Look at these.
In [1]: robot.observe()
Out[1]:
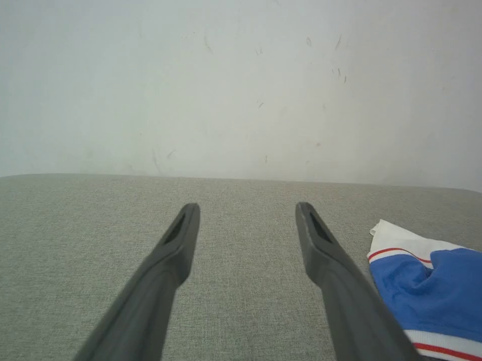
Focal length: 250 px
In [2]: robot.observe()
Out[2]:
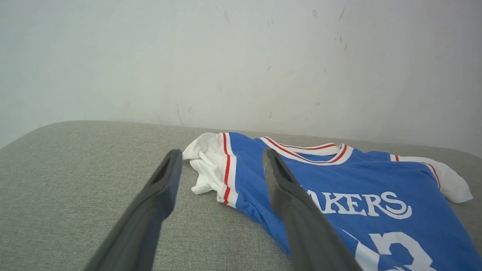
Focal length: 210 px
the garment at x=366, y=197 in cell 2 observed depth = 29.3 centimetres
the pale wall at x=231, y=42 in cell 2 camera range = 49.7 centimetres
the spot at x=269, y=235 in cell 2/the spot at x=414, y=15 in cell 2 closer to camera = the spot at x=269, y=235 in cell 2
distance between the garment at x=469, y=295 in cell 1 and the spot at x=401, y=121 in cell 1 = 50.9 centimetres
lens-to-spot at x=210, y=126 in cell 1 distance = 56.3 centimetres
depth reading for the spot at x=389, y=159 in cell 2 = 36.8 centimetres
